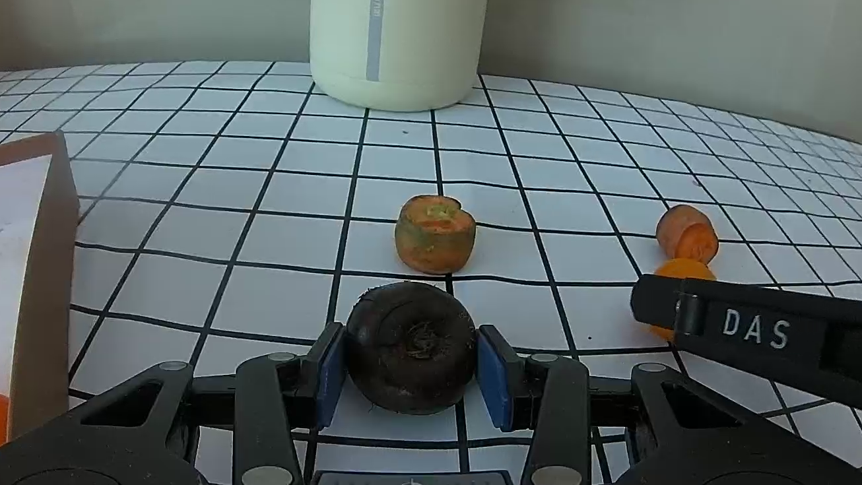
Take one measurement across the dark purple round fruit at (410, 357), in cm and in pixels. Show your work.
Real size ≈ 3.8 cm
Endpoints: (410, 282), (410, 413)
Size in pixels = 413 − 282 = 131 px
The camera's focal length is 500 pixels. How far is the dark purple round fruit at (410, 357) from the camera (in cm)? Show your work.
Depth = focal length × real size / size in pixels = 500 × 3.8 / 131 = 14.5 cm
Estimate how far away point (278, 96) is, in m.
0.360
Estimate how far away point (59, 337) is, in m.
0.143
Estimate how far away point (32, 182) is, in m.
0.193
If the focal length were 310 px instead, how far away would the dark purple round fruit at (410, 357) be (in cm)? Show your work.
Depth = focal length × real size / size in pixels = 310 × 3.8 / 131 = 9.0 cm
